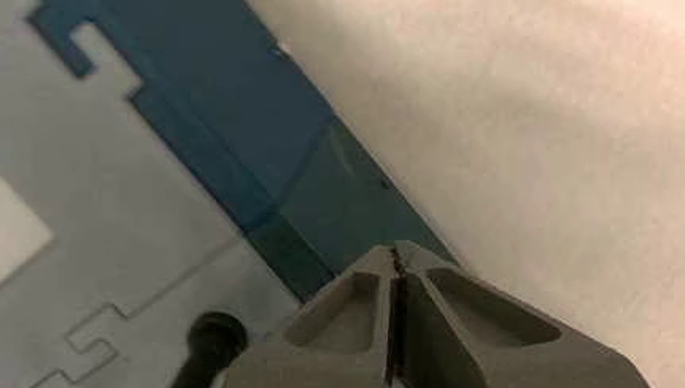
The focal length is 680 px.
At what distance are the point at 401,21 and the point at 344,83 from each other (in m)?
0.026

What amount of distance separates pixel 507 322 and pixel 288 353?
0.033 meters

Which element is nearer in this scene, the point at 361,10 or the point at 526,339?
the point at 526,339

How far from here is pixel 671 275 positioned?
220 millimetres

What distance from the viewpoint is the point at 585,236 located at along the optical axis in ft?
0.721

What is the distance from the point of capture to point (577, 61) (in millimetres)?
199

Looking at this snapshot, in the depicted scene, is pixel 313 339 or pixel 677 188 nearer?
pixel 313 339

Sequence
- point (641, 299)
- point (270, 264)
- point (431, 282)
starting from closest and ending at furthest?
point (431, 282) → point (270, 264) → point (641, 299)

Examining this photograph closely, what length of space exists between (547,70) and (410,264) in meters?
0.104

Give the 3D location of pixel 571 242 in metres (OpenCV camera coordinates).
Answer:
(0.075, 0.016, 0.221)

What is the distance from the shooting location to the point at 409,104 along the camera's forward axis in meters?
0.212

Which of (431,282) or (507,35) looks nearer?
(431,282)

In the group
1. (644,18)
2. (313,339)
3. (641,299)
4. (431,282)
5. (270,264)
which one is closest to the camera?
(313,339)

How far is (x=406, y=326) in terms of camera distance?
0.125 metres

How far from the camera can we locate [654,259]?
21.9 cm

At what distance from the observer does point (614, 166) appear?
0.687 ft

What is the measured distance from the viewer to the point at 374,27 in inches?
8.03

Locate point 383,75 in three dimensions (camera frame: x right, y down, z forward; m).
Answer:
(0.013, -0.037, 0.209)

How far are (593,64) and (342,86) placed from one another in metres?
0.076

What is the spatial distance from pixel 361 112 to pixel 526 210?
2.46 inches

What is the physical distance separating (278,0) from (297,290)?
10.3 centimetres

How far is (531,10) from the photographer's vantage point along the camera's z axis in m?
0.195

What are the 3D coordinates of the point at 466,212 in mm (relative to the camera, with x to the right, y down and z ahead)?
(41, 6, 223)
